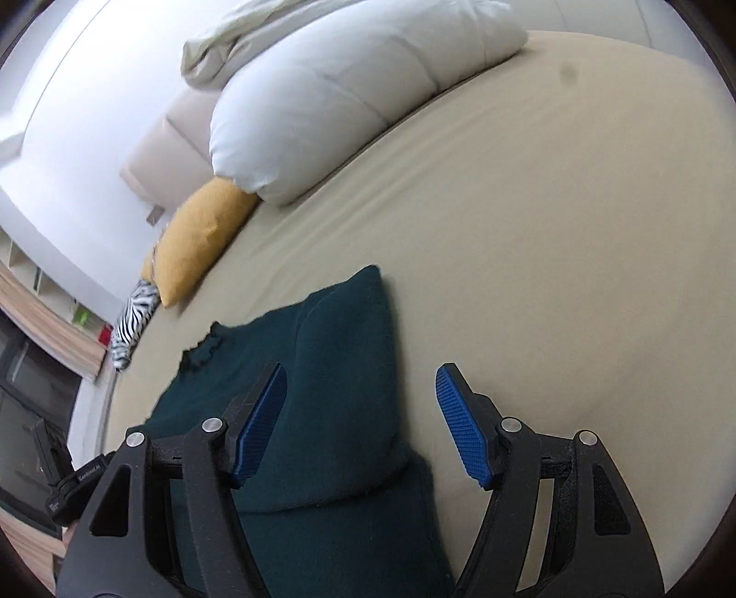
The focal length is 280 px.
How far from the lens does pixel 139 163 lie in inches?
58.31

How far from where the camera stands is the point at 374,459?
136 mm

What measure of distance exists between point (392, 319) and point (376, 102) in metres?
0.34

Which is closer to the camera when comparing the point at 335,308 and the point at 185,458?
the point at 185,458

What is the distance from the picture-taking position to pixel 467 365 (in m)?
0.15

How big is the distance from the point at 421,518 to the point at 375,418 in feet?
0.22

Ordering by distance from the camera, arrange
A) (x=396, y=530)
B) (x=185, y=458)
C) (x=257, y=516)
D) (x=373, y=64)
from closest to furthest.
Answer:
(x=185, y=458)
(x=396, y=530)
(x=257, y=516)
(x=373, y=64)

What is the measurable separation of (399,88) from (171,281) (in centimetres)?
60.5

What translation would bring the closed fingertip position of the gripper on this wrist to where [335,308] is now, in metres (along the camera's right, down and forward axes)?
(-0.018, -0.028, 0.080)

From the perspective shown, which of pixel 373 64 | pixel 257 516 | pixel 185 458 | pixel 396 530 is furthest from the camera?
pixel 373 64

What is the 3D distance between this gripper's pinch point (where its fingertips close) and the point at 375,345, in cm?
5.6

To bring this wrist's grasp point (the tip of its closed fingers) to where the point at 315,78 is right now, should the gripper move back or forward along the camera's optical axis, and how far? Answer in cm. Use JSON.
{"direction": "forward", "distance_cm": 16.3}

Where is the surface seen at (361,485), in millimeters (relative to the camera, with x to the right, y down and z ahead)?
(2, 102, 128)

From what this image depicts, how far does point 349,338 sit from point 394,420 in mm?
66

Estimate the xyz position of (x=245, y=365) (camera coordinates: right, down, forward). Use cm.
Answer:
(-11.9, 7.3, 27.8)

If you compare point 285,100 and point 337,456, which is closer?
point 337,456

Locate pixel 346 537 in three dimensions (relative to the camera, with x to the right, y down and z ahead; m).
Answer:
(-0.006, 0.131, 0.112)

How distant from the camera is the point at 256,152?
344mm

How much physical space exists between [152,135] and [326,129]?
6.484ft

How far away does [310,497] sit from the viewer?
0.14m

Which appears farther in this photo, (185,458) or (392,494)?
(392,494)

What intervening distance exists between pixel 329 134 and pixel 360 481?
1.366 ft

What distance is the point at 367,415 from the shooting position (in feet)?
0.51

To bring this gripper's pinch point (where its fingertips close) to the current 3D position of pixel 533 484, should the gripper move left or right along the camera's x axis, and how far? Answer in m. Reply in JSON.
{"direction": "right", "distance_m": 0.041}

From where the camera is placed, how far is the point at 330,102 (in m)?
0.33

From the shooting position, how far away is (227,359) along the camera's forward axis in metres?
0.31

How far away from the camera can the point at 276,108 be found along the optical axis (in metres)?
0.31
